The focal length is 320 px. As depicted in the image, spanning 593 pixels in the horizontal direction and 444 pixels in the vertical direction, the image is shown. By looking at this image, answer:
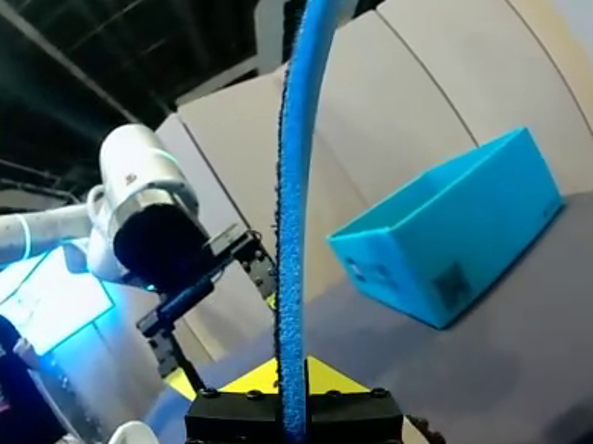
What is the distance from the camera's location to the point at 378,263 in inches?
17.22

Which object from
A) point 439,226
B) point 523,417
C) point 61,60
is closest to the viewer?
point 523,417

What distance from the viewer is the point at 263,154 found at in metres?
1.793

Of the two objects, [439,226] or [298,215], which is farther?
[439,226]

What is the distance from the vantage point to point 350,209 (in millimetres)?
1896

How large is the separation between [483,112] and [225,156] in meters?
1.578

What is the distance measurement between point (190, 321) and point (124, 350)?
53.0cm

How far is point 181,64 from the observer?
481.5cm

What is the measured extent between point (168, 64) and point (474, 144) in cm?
486.0

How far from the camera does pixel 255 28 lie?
4.808 metres

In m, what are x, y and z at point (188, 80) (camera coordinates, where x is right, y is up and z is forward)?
(-1.962, 2.631, 5.278)

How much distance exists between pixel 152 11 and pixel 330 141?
3685 mm

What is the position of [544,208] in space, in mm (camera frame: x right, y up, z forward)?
(368, 27, 374)

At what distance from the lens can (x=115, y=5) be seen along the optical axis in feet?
9.869

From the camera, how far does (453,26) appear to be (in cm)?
158.1

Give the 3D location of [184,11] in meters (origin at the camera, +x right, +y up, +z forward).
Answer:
(-1.636, 3.136, 3.799)

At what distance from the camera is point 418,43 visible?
1706 mm

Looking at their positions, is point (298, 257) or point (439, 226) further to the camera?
point (439, 226)

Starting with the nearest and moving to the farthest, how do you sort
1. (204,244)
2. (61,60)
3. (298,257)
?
(298,257)
(204,244)
(61,60)

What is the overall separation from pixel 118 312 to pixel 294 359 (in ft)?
7.097

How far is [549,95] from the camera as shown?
4.763 feet

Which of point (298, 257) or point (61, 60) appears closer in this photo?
point (298, 257)

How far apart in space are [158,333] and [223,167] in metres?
1.534
